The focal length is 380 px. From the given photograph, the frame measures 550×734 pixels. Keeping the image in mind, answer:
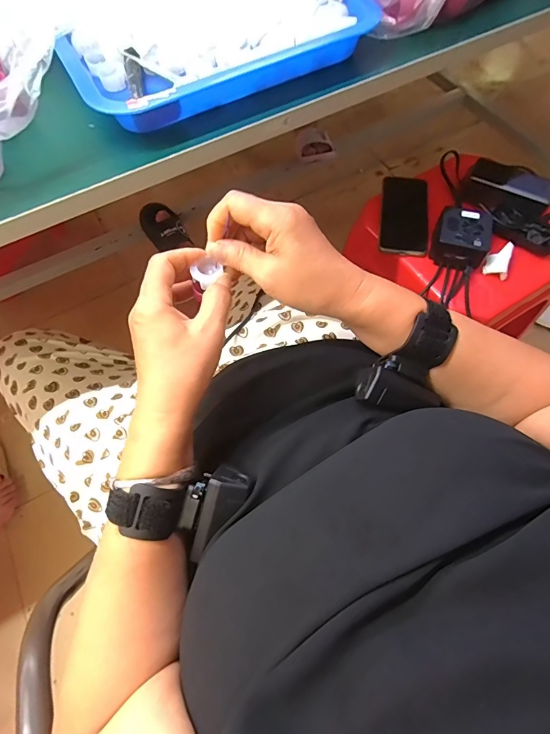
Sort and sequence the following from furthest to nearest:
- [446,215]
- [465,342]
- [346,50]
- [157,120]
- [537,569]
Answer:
[446,215]
[346,50]
[157,120]
[465,342]
[537,569]

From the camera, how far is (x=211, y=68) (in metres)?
0.364

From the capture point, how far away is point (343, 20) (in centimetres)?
36.9

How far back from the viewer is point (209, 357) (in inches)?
10.80

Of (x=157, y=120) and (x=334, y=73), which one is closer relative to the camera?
(x=157, y=120)

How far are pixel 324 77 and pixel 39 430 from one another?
528 millimetres

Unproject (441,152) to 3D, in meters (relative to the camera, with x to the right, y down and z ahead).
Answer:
(0.518, -0.667, 1.171)

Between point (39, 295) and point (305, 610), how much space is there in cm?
130.2

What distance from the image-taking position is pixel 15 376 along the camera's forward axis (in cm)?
51.7

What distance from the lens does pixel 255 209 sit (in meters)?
0.272

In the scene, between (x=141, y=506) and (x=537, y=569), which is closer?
(x=537, y=569)

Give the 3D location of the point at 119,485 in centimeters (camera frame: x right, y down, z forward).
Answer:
(-10.7, 8.1, 25.8)

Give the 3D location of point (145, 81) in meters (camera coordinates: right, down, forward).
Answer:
(-0.126, -0.277, 0.365)

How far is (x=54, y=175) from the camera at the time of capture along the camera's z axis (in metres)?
0.356

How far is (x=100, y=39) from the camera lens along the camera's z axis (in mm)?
371

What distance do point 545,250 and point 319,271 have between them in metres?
0.482

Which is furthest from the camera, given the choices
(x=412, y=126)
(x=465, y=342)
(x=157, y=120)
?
(x=412, y=126)

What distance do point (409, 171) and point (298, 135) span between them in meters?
0.396

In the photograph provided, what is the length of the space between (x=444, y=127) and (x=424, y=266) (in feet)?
3.085

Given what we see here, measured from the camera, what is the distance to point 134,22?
0.370 metres

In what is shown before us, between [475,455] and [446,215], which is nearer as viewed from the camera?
[475,455]

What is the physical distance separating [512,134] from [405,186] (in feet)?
2.334

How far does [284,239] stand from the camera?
271mm
